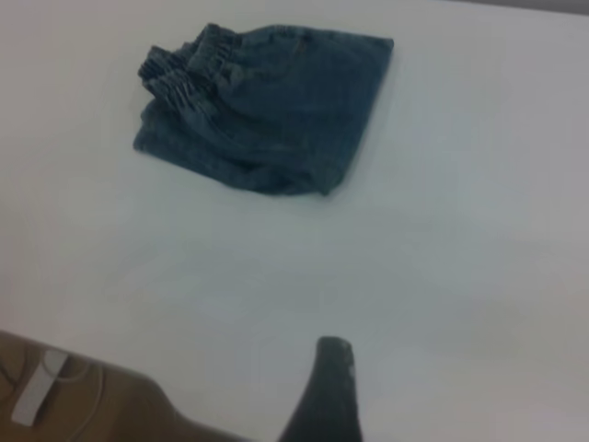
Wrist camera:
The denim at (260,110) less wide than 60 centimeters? yes
